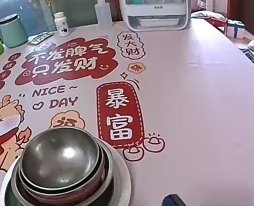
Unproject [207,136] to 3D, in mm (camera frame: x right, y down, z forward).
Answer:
(167, 62, 403)

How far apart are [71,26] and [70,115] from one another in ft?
2.021

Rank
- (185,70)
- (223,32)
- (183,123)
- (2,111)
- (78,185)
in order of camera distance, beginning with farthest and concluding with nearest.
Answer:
(223,32) → (185,70) → (2,111) → (183,123) → (78,185)

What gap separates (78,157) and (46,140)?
0.056 metres

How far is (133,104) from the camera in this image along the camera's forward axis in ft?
1.576

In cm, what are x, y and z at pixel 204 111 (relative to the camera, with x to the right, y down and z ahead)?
(17.7, 1.5, 45.5)

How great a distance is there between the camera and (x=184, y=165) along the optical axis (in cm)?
35.5

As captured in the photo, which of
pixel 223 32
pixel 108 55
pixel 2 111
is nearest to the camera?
pixel 2 111

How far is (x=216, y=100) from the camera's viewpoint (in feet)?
1.585

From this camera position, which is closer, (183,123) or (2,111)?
(183,123)

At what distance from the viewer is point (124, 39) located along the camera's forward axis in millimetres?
746

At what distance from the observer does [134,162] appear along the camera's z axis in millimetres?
364

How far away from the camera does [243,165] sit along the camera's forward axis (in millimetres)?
347

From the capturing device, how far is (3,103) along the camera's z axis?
0.512m

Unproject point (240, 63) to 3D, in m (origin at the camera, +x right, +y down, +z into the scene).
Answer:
(0.380, -0.138, 0.613)

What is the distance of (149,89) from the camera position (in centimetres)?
51.7

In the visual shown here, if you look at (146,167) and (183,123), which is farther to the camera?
(183,123)

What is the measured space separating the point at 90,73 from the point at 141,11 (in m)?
0.330

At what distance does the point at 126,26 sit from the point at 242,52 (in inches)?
18.80

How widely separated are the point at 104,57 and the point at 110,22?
272mm

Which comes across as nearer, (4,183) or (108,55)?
(4,183)

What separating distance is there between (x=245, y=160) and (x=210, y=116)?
126 mm

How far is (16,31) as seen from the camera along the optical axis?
777 millimetres
